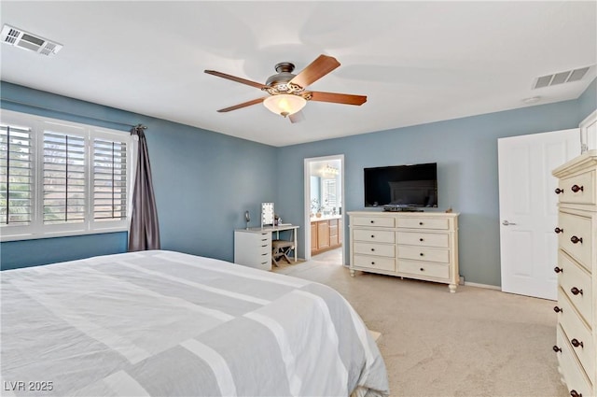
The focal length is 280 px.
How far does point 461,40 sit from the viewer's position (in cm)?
202

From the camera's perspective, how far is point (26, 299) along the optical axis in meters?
1.44

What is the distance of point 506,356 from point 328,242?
4.71m

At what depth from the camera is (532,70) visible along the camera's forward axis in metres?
2.49

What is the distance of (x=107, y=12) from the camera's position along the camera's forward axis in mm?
1701

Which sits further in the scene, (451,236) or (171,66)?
(451,236)

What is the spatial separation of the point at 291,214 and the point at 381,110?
114 inches

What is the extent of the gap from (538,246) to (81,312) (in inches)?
172

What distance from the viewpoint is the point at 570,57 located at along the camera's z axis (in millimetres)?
2254

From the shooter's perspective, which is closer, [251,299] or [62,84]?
[251,299]

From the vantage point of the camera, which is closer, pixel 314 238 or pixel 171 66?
pixel 171 66

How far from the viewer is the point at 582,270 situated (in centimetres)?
137

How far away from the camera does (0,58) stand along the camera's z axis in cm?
222

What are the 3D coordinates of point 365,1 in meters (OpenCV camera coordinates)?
(0.39, -1.15, 1.62)

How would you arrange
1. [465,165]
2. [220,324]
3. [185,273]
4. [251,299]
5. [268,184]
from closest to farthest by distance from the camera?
[220,324]
[251,299]
[185,273]
[465,165]
[268,184]

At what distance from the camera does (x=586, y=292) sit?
52.0 inches

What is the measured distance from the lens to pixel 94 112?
10.6 ft

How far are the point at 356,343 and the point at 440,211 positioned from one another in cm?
326

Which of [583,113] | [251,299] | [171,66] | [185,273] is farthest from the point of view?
[583,113]

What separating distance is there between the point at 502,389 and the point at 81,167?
4.25 metres

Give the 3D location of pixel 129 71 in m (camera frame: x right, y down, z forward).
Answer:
(-1.51, -1.13, 2.46)

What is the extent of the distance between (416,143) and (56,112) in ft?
15.2

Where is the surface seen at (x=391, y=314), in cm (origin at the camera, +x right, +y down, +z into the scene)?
(98, 122, 291)
